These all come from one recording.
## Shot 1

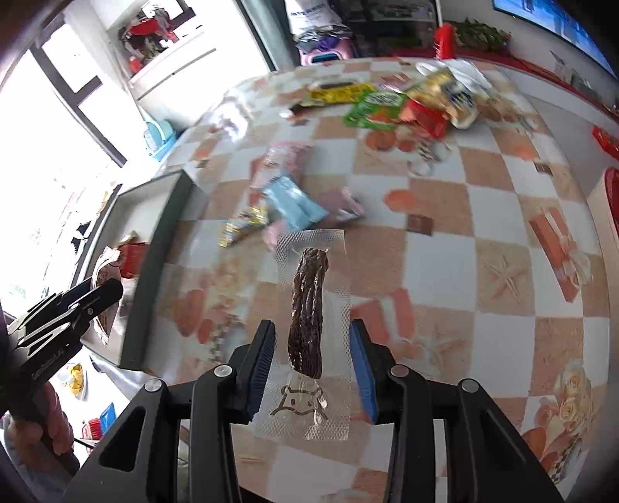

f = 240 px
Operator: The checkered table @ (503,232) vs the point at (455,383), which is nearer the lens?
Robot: Going with the point at (455,383).
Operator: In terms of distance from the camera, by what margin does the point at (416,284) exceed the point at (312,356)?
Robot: 53 mm.
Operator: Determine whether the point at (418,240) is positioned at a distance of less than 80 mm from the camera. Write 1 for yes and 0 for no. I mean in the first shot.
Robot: 0
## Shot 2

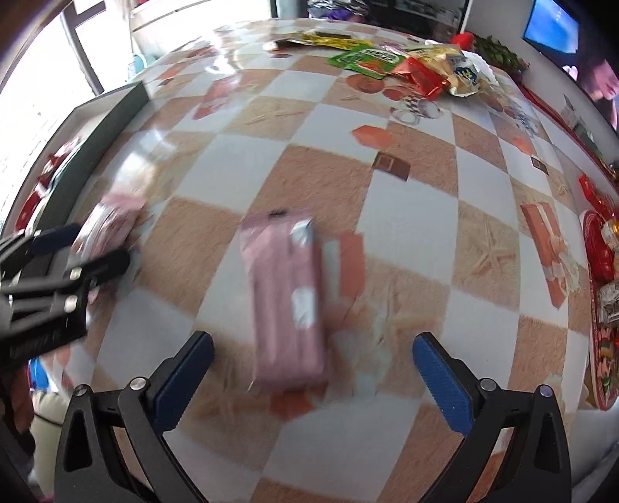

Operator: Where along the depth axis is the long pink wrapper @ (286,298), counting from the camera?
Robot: The depth is 106 mm.
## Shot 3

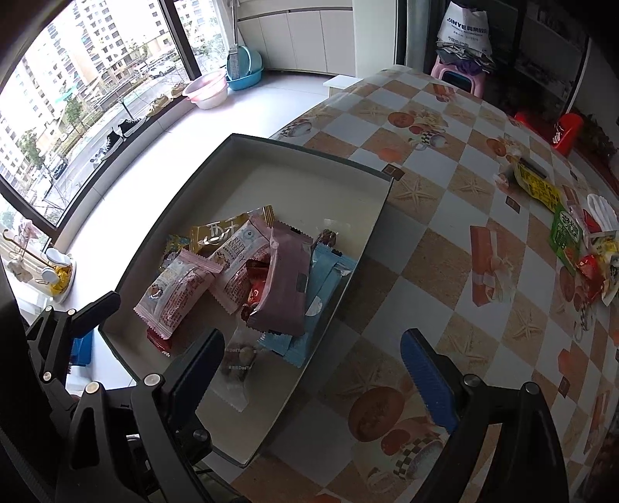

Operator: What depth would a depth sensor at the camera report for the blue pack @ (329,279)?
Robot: Approximately 183 mm.
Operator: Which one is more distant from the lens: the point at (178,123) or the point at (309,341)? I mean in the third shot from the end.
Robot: the point at (178,123)
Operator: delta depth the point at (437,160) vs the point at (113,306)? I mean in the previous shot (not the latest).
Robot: 38 mm farther.
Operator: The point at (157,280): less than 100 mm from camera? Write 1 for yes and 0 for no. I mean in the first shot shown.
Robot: 0
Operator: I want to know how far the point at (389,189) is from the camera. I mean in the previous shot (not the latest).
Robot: About 142 mm from the camera.
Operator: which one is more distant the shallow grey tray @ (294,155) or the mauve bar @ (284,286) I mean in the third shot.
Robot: That's the shallow grey tray.
